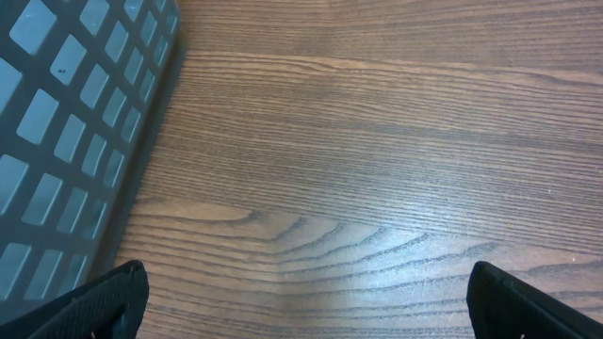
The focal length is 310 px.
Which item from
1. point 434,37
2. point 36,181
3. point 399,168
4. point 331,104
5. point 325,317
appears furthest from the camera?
point 434,37

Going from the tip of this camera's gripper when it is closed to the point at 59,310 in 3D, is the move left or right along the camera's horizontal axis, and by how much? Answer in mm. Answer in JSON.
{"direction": "left", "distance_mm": 51}

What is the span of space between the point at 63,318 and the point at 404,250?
0.672 feet

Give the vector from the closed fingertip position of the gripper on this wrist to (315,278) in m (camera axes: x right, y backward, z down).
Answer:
(0.010, -0.127, 0.045)

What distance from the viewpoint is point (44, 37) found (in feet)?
0.461

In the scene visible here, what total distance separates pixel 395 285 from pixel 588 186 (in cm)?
16.7

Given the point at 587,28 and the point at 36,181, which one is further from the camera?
the point at 587,28

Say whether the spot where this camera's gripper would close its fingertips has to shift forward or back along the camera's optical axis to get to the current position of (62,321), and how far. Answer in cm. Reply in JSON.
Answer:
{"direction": "back", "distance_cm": 3.2}

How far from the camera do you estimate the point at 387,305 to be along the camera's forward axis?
211mm

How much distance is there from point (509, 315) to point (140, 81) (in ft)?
0.822

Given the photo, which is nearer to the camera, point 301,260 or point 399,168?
point 301,260

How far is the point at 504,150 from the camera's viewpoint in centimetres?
24.6

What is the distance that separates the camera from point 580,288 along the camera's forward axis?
0.670ft

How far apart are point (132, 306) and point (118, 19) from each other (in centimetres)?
18.1

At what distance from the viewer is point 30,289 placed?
14.9 centimetres

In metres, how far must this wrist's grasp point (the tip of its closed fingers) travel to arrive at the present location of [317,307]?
0.135

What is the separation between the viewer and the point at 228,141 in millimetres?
273

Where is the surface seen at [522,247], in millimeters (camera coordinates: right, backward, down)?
(157, -217, 55)

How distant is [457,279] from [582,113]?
0.180 meters

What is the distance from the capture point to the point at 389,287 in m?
0.215

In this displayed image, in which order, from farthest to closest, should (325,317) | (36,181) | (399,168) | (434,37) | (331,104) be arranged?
(434,37) > (331,104) > (399,168) > (325,317) > (36,181)

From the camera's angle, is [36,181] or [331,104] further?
[331,104]

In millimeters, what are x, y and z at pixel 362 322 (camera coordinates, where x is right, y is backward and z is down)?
(40, -208, 104)

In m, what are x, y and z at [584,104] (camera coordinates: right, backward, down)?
(0.237, -0.256, -0.056)

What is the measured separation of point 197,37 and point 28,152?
0.757 ft

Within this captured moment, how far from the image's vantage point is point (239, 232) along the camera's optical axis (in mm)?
240

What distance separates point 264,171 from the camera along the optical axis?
0.258 meters
